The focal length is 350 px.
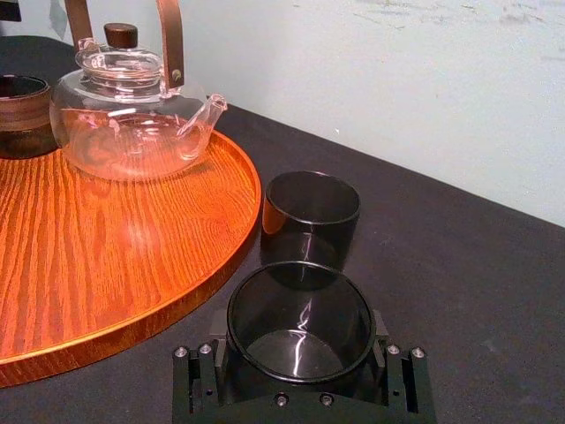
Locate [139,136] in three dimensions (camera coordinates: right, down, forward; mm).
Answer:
(-122, -68, 293)

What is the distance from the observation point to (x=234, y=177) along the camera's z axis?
0.35 m

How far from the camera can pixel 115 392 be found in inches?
6.84

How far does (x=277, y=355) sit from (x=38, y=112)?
0.31 meters

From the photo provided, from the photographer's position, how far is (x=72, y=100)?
287mm

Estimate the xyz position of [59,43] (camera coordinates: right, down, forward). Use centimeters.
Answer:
(-46.8, -36.2, 71.7)

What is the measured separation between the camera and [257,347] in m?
0.19

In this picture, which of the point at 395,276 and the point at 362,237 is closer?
the point at 395,276

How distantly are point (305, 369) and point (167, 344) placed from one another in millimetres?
80

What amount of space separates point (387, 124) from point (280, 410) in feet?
1.22

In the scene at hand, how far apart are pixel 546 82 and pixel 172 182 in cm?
36.1

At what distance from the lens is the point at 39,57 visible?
620 mm

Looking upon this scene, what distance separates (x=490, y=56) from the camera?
334 millimetres

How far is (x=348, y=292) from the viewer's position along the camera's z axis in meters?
0.18

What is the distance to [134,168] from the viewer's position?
30.2 centimetres

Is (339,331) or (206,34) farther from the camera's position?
(206,34)

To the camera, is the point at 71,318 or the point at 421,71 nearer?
the point at 71,318

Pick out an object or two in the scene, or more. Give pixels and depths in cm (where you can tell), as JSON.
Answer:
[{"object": "glass", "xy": [298, 321]}, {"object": "tray", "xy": [106, 247], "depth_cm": 25.2}]
